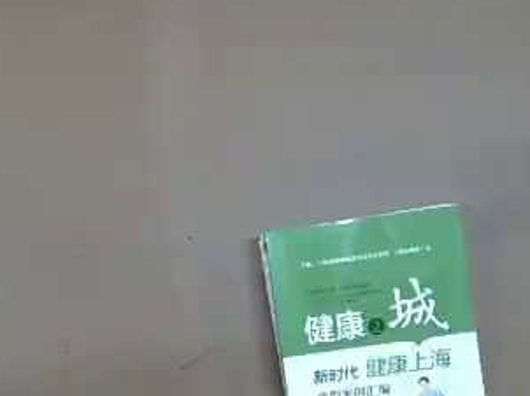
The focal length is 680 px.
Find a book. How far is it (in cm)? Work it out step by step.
Location: (369, 297)
Opposite edges: (282, 366), (477, 339)
Apparent size = √((477 - 282)² + (366 - 339)²) = 197 px
Real size ≈ 17.3 cm
Depth = focal length · real size / apparent size = 680 · 17.3 / 197 = 59.7 cm
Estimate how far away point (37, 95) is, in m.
0.645
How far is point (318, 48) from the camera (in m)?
0.643
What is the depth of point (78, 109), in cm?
64.5
